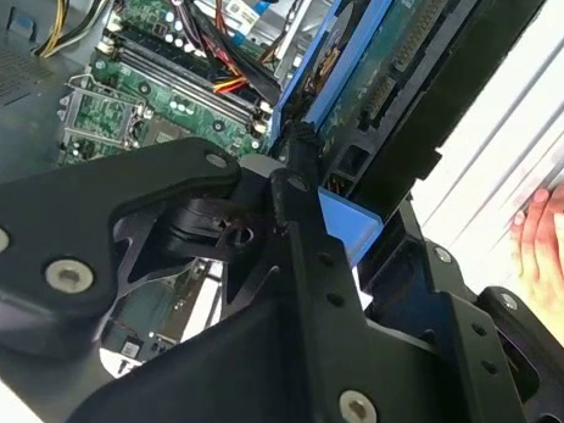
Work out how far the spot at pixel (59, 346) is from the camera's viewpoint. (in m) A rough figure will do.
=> ~0.07 metres.
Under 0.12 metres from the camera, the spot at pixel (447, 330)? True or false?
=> True.
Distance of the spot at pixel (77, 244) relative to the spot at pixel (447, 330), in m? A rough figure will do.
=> ~0.07 metres.
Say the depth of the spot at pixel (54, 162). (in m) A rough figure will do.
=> ~0.50 metres.
